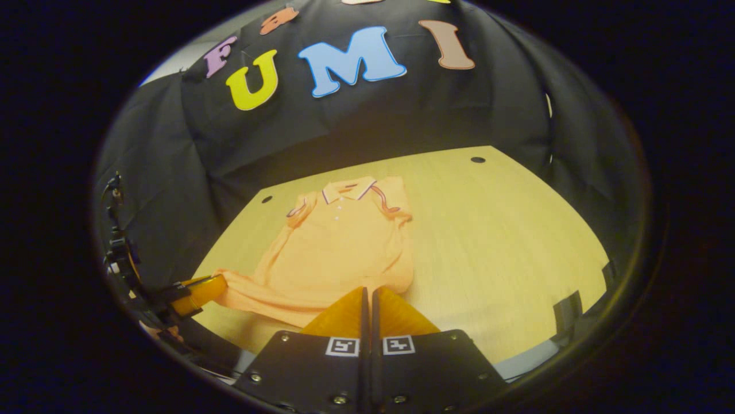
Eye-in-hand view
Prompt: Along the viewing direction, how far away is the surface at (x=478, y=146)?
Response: 24.7 inches

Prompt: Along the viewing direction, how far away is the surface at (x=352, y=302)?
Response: 4.6 inches

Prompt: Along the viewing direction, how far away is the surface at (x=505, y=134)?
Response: 20.3 inches

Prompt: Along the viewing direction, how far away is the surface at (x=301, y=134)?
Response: 24.8 inches

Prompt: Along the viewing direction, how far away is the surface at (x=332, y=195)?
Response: 21.7 inches

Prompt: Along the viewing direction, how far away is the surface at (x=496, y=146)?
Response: 23.1 inches

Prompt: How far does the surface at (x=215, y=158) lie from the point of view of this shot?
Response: 26.4 inches

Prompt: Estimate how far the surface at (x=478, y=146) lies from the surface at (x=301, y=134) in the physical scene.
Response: 28.4 inches

